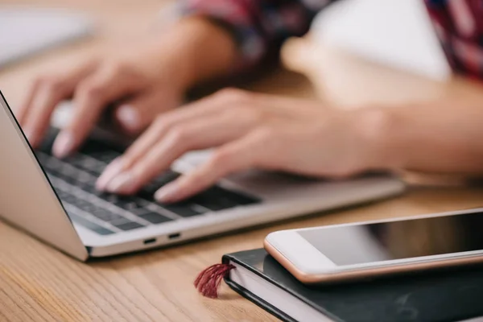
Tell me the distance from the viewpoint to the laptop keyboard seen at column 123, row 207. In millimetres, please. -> 827 millimetres
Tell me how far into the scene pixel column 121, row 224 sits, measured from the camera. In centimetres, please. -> 79.7 centimetres
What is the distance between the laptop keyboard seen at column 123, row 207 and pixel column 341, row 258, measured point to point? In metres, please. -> 0.205 metres
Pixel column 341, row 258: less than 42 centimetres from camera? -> no
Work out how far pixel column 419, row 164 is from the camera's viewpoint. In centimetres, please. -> 91.4 centimetres
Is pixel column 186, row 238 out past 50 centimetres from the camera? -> yes
